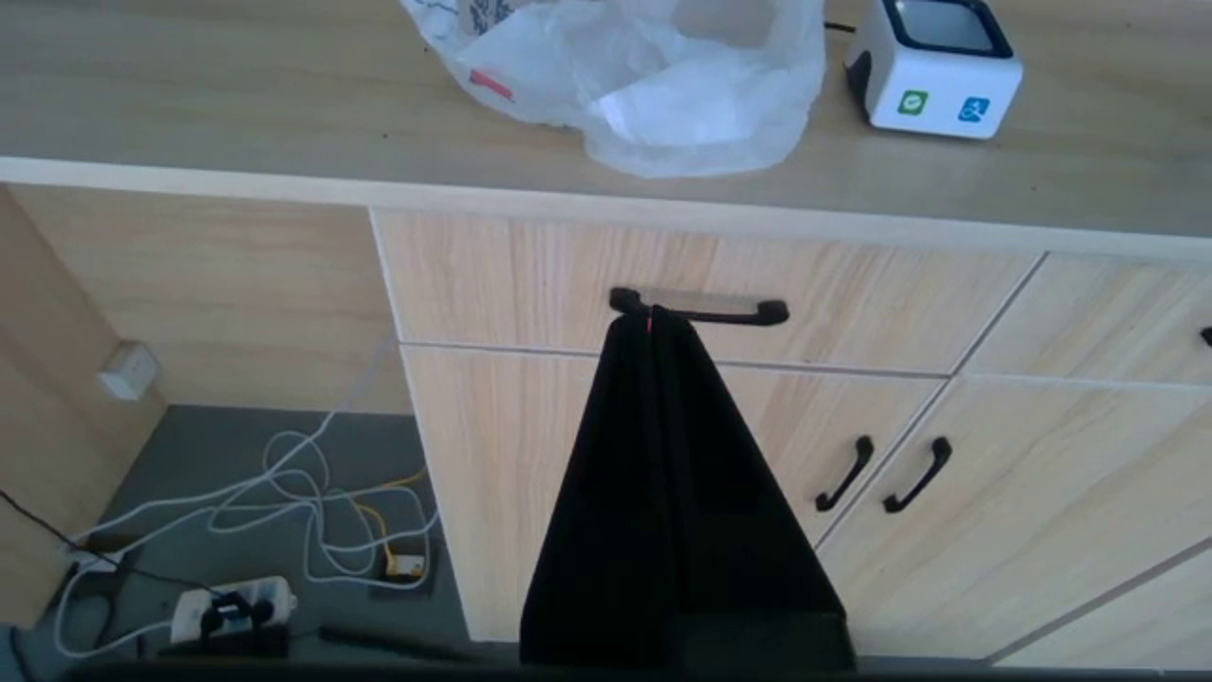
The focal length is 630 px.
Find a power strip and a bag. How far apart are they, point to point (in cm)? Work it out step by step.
Power strip: at (226, 610), depth: about 104.2 cm
Bag: at (625, 69), depth: about 29.8 cm
Gap in the image plane: about 85.4 cm
Depth gap = 104.2 - 29.8 = 74.4 cm
Straight-line distance = sqrt(gap in the image plane^2 + depth gap^2) = sqrt(85.4^2 + 74.4^2) = 113.3 cm
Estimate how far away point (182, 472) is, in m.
1.22
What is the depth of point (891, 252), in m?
0.42
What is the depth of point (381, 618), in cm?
110.5
